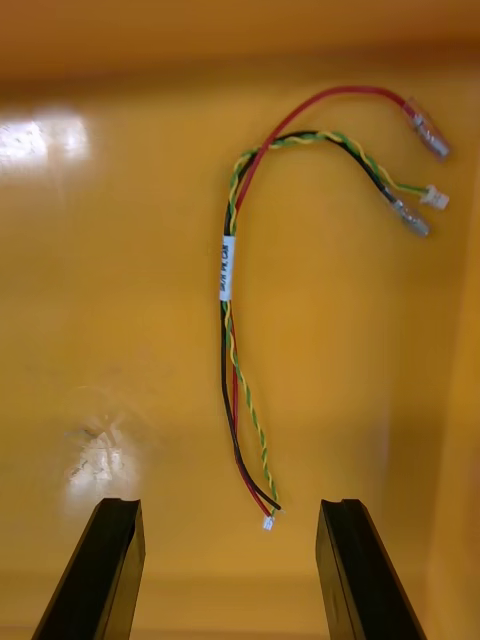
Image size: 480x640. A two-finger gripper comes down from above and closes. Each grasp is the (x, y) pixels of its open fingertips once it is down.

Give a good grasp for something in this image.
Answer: [[189, 253], [266, 273]]

